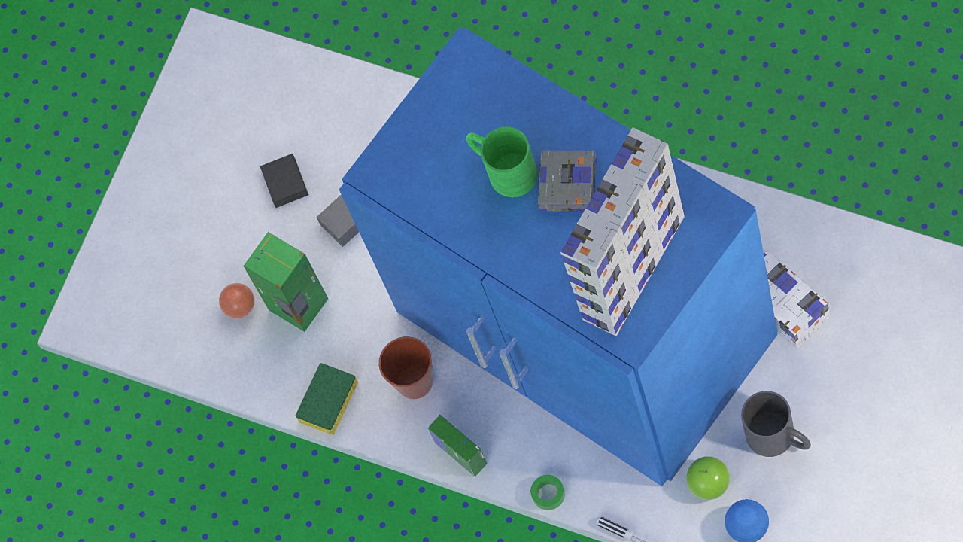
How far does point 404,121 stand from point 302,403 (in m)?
0.590

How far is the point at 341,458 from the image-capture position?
578.9cm

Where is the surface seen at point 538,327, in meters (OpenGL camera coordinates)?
(0.080, -0.079, -4.654)

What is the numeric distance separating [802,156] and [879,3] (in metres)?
0.328

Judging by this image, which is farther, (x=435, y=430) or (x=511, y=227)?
(x=435, y=430)

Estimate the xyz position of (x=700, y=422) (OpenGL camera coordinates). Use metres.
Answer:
(0.332, -0.229, -4.989)

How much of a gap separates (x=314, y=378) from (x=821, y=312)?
2.606 feet

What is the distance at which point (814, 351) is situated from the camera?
5.070m

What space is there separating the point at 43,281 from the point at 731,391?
152.7 centimetres

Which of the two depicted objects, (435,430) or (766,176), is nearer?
(435,430)

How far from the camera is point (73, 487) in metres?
5.841

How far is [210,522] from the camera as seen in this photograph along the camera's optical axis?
5780 millimetres

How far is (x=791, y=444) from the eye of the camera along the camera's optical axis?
16.392 feet

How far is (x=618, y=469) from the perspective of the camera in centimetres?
504.6

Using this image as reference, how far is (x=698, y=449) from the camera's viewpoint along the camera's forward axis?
5.040 m

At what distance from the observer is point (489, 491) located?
5.063 metres

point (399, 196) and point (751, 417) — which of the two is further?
point (751, 417)
